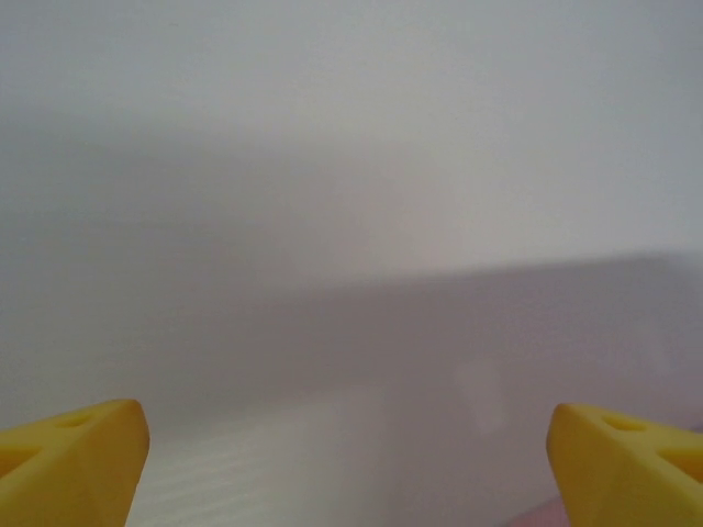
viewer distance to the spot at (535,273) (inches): 8.9
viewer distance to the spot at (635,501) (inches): 2.7
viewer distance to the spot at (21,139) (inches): 4.9
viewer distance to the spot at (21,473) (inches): 2.4
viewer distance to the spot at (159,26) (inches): 6.0
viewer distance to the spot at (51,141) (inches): 5.1
